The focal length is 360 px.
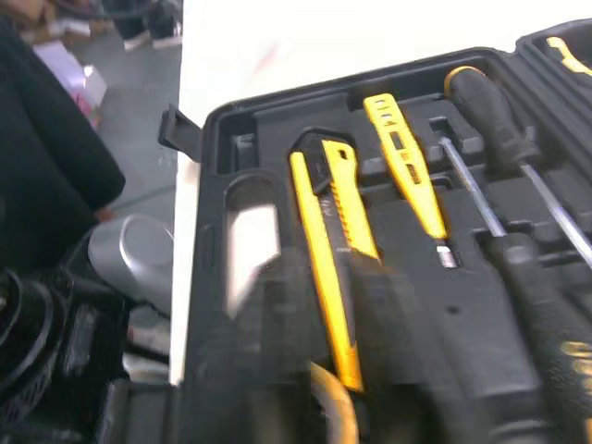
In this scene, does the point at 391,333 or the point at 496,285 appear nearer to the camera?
the point at 391,333

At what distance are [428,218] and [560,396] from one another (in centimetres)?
8.0

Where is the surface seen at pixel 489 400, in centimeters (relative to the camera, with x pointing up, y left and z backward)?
(-5.8, -6.4, -11.9)

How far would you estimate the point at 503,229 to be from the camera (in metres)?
0.158

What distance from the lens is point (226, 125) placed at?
228 millimetres

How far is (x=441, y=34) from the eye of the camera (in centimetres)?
29.6

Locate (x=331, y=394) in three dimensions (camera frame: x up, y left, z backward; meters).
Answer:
(-0.045, -0.009, -0.096)

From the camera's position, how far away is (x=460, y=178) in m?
0.181

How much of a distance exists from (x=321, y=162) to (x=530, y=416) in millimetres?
141

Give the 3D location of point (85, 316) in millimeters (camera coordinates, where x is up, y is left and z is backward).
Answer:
(-73, 166, -284)

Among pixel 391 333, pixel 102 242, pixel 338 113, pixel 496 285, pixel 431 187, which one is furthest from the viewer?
pixel 102 242

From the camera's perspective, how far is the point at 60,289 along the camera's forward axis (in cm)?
28.2

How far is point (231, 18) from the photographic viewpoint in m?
0.405

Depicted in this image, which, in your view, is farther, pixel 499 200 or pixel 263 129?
pixel 263 129

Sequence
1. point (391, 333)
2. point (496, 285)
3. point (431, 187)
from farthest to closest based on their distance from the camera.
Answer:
point (431, 187)
point (496, 285)
point (391, 333)

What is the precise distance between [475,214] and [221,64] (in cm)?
27.4

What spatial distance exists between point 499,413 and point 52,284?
0.306 metres

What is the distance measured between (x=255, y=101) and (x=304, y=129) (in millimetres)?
41

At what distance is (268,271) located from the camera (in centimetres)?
8.8

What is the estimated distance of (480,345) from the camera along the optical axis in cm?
13.0

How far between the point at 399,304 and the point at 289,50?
313 mm

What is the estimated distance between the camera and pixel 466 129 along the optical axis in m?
0.195

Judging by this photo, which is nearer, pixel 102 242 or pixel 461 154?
pixel 461 154
